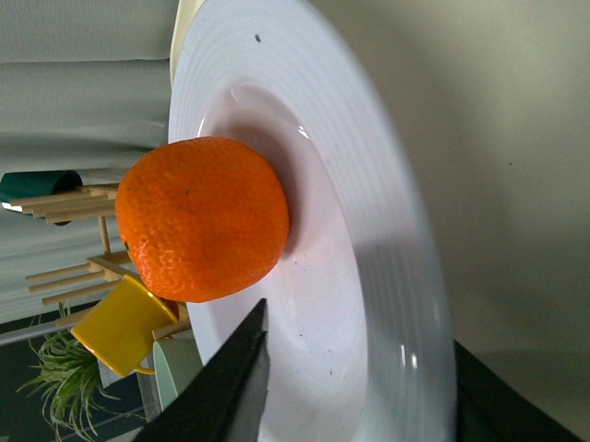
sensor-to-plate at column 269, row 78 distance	11.3cm.
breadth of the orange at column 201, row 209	6.6cm.
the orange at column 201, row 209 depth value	13.3cm.
